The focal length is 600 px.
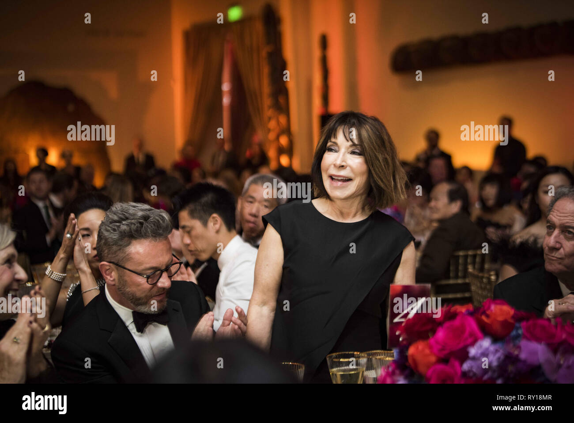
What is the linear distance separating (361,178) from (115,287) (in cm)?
90

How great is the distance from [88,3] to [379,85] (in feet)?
21.9

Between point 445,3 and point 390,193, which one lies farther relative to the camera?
point 445,3

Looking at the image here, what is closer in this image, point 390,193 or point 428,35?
point 390,193

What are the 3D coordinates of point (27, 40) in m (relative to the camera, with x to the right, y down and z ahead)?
(-5.13, -3.37, 11.86)

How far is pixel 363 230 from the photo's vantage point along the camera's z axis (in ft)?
6.73

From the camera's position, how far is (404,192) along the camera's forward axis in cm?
208

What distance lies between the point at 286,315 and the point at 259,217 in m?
1.54

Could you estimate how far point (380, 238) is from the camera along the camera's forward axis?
2.04 m

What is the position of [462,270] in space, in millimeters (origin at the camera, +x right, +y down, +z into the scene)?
(1307, 439, 4457)

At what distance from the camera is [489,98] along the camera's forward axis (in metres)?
9.00

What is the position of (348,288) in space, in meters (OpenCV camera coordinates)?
(0.20, 0.26, 1.99)

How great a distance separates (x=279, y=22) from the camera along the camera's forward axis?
11.0 meters

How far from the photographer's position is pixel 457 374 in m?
1.27

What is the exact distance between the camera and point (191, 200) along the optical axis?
3.18 meters

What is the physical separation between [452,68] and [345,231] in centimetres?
808

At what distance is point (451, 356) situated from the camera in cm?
130

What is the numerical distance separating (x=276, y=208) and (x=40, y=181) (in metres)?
4.24

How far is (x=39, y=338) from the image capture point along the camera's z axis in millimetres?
1729

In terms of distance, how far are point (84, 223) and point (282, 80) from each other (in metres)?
8.24
